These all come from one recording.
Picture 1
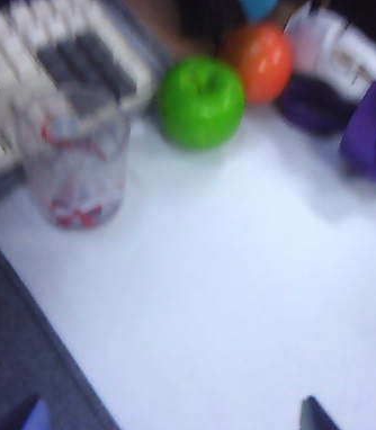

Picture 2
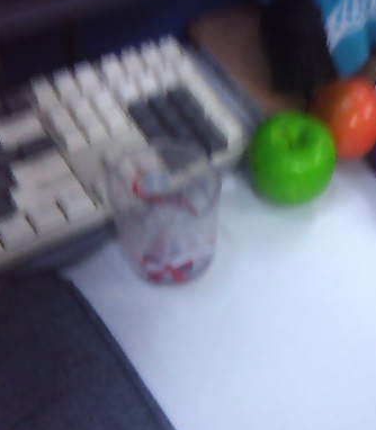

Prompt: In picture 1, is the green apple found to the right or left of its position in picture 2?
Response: left

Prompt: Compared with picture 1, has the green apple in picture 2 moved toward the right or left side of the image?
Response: right

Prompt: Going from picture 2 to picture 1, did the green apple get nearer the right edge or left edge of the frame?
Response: left edge

